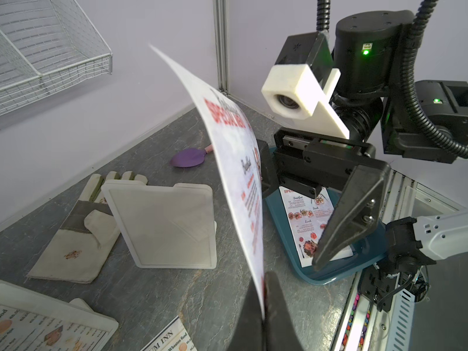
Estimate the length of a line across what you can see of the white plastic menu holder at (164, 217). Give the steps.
Real span ≈ 16.8 cm
Opposite edges: (117, 224), (214, 225)
Span in pixels = sqrt((214 - 117)^2 + (225 - 224)^2) = 97 px
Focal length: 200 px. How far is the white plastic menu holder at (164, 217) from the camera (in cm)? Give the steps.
Distance from the camera = focal length * real span / span in pixels = 200 * 16.8 / 97 = 34.6 cm
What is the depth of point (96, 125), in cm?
54.5
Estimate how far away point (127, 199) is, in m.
0.32
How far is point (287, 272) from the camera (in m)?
0.46
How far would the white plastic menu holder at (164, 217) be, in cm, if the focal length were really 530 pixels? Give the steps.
Distance from the camera = focal length * real span / span in pixels = 530 * 16.8 / 97 = 91.8 cm
